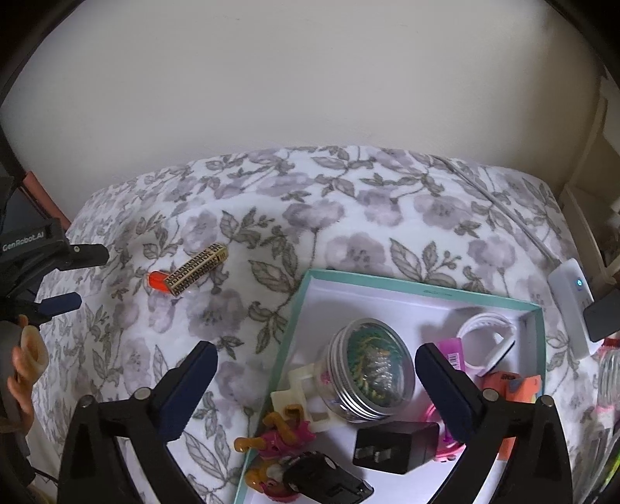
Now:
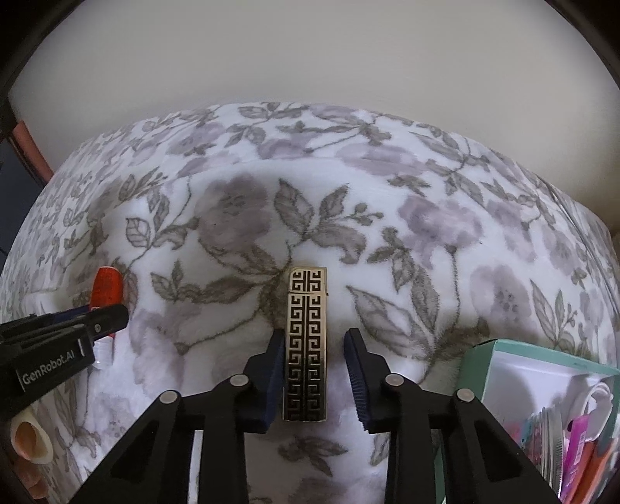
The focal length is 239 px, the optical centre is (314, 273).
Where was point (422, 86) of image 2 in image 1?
[320, 118]
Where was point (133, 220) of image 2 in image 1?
[147, 245]
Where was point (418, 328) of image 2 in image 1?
[284, 275]
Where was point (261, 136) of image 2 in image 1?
[217, 183]
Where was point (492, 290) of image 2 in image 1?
[345, 249]
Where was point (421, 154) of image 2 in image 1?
[313, 173]
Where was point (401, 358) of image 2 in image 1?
[273, 291]
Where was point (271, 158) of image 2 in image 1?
[221, 198]
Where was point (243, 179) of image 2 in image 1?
[204, 213]
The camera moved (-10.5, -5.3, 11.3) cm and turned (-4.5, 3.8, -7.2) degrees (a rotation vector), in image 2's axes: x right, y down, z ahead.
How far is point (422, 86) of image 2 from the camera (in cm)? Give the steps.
Match in image 1: (320, 118)
Lens distortion: too large to triangulate
Estimated depth ≈ 19.4 cm
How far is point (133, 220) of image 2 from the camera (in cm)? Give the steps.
Match in image 1: (147, 245)
Lens distortion: too large to triangulate
Estimated depth ≈ 17.3 cm
